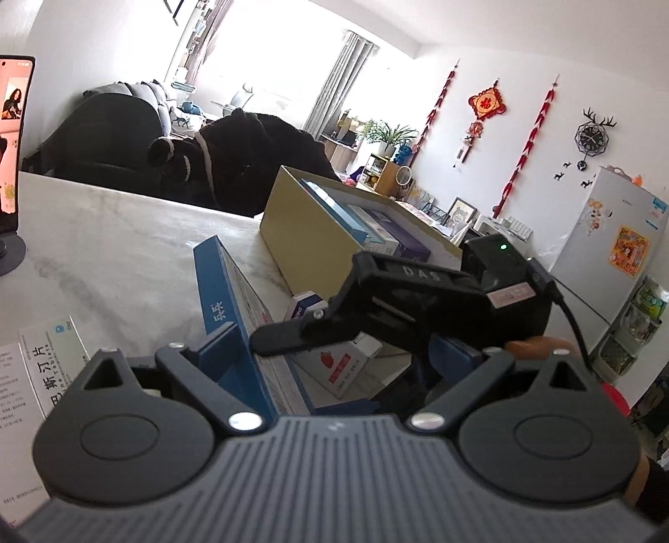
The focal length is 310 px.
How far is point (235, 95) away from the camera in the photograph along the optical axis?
3760 millimetres

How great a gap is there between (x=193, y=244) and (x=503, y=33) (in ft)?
11.168

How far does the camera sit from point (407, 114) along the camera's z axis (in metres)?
3.615

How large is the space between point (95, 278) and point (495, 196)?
2849mm

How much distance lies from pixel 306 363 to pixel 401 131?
371.7cm

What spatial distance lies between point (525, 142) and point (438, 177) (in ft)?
3.452

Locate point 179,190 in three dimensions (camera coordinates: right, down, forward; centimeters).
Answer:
(-45.1, -19.7, 79.2)

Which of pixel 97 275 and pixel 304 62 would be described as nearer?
pixel 97 275

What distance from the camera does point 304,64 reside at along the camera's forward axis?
12.974 ft

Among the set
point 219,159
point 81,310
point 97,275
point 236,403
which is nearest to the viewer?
point 236,403

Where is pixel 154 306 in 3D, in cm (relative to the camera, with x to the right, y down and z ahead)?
(-16.6, 4.2, 24.6)

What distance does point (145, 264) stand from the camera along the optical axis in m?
0.289

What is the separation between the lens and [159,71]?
7.436 ft

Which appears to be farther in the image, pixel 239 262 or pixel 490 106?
pixel 490 106

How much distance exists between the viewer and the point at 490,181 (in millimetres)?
2564

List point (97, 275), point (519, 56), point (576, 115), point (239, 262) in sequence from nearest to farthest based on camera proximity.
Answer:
1. point (97, 275)
2. point (239, 262)
3. point (576, 115)
4. point (519, 56)

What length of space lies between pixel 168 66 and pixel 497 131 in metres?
3.574

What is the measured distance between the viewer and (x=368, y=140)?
3841 mm

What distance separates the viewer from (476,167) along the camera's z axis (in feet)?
8.899

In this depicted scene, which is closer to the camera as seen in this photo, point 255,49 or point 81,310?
point 81,310

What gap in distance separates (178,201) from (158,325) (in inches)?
27.39

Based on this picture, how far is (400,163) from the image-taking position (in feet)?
11.543

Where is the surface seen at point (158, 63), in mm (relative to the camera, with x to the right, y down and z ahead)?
(-1645, -1804, 2089)
